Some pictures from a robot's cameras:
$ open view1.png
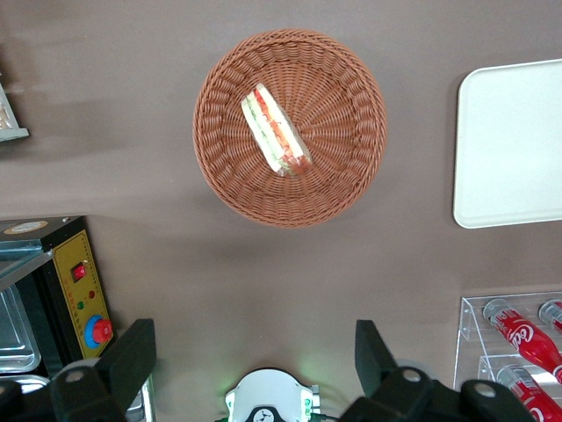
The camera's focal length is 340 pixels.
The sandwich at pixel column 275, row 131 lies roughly 34.9 cm from the fingertips.
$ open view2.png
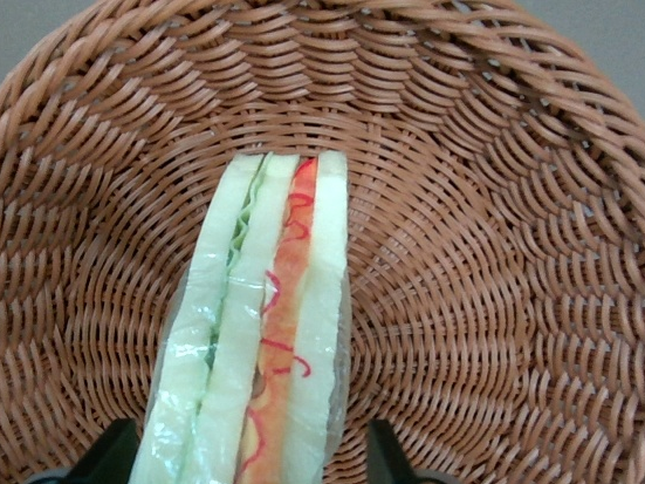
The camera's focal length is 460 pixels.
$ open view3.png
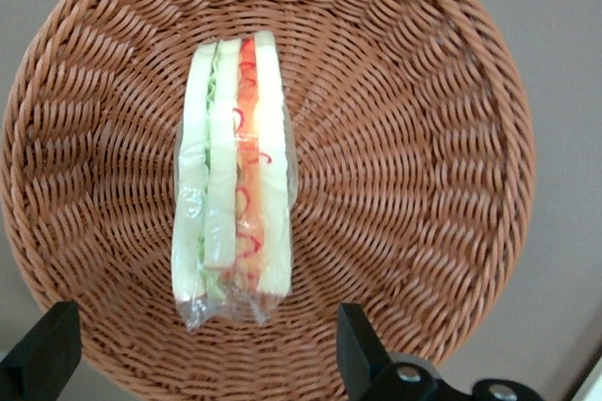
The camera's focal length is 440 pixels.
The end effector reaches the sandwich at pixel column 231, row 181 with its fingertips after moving 0.7 cm right, 4.2 cm up and 3.4 cm forward.
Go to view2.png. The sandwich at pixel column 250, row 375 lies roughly 4.6 cm from the fingertips.
